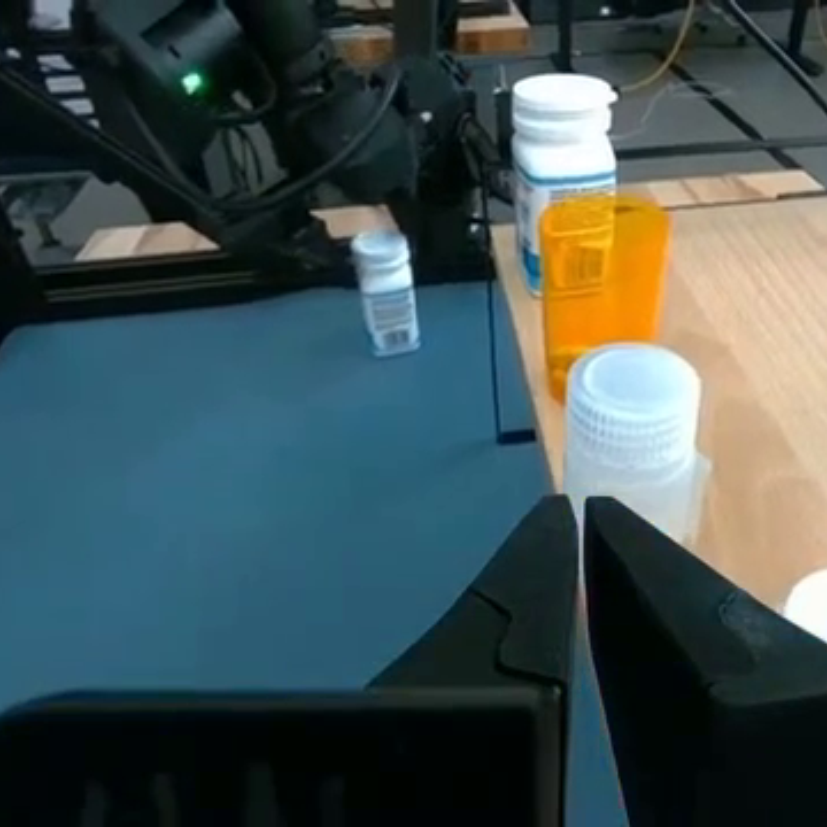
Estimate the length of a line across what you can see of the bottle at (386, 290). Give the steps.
Physical span ≈ 9.1 cm
Opposite edges: (378, 231), (395, 354)
Span in pixels = √((395 − 378)² + (354 − 231)²) = 124 px
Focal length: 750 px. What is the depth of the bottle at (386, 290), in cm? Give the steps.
Distance from the camera = focal length × physical span / span in pixels = 750 × 9.1 / 124 = 55.0 cm
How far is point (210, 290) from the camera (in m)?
0.62
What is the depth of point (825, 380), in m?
0.28
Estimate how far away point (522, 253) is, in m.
0.33
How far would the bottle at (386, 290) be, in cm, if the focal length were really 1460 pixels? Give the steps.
Distance from the camera = focal length × physical span / span in pixels = 1460 × 9.1 / 124 = 107.1 cm
